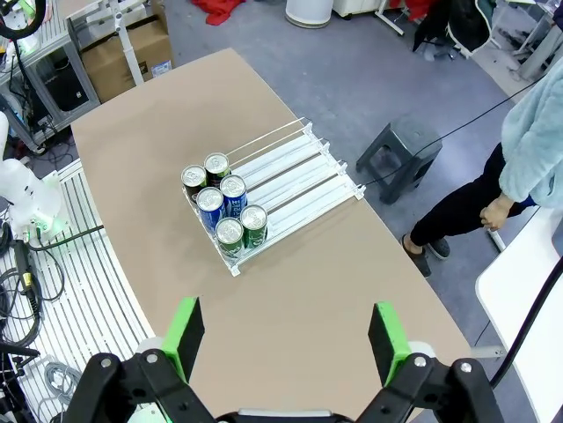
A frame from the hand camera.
Q: What's the camera depth reading for the dispenser @ 299,168?
(A) 16 cm (B) 80 cm (C) 28 cm (D) 47 cm
A: (B)
Q: From this vantage point, how far off is pixel 147,300?
(A) 141 cm (B) 65 cm (C) 30 cm (D) 14 cm
A: (B)
Q: Compute the norm of the vector from pixel 22,188 to pixel 250,232.
(A) 66 cm (B) 122 cm
A: (A)
Q: Judge whether pixel 41,275 lies more than 60 cm away from the camera.
(A) No (B) Yes
A: (B)
Q: Let me know the depth of pixel 49,397.
(A) 136 cm (B) 92 cm (C) 62 cm (D) 42 cm
A: (C)
